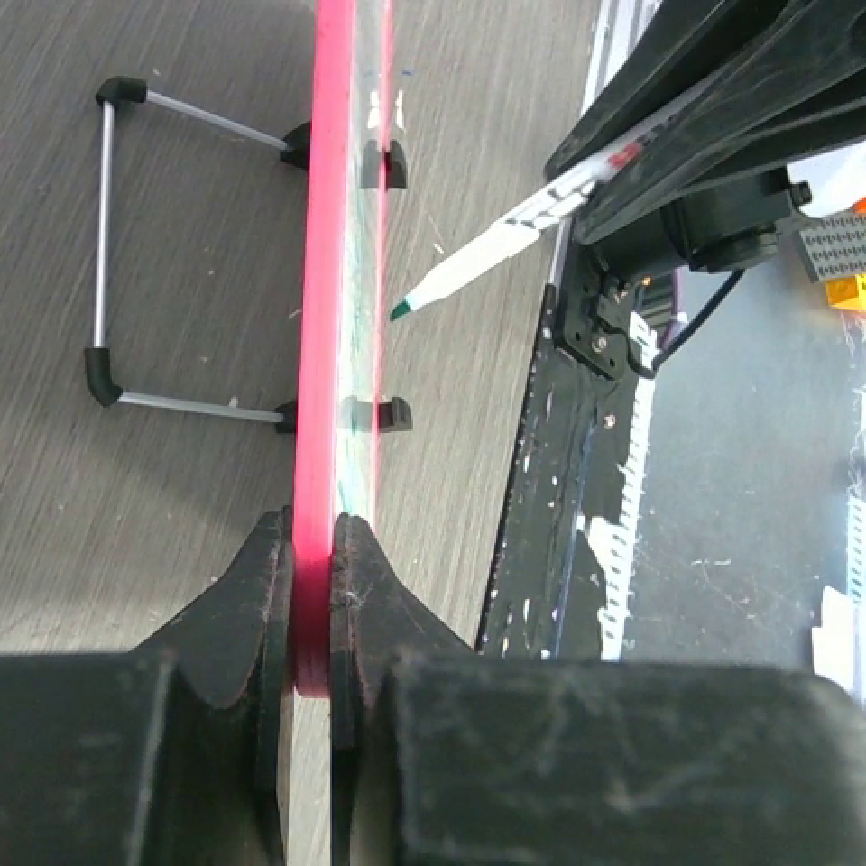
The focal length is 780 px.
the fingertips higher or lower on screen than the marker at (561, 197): lower
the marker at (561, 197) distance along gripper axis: 9.6 cm
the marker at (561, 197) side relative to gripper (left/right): right
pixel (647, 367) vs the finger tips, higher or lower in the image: higher
